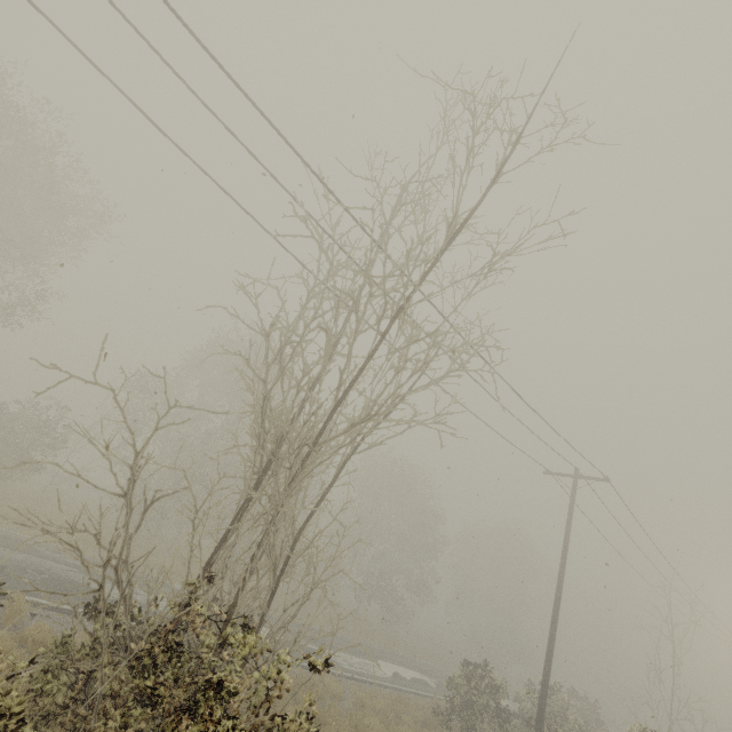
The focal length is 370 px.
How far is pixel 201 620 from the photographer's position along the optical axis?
15.5 feet

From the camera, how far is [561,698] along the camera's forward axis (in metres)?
18.1

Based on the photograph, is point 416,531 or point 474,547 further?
point 474,547

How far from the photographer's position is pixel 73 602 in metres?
11.7

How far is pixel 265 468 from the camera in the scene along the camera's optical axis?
8.01m

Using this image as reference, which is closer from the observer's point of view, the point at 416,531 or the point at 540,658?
the point at 416,531

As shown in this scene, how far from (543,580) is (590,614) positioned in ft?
98.9

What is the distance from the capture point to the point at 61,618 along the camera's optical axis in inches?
423

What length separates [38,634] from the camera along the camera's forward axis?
8617 mm

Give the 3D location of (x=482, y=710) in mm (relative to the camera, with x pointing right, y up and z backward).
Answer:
(5134, -15252, -16188)

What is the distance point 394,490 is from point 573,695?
64.8 ft

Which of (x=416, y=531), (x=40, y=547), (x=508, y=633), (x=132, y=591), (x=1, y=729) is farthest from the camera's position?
(x=508, y=633)

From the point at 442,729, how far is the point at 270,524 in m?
15.9

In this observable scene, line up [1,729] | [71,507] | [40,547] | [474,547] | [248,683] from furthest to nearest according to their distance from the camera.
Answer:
[474,547], [71,507], [40,547], [1,729], [248,683]

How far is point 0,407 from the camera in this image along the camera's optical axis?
2130 centimetres

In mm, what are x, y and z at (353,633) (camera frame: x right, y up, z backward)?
(-924, -20557, -28172)

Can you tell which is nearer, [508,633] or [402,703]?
[402,703]

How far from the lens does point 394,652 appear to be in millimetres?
27344

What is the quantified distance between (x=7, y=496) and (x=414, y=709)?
2466cm
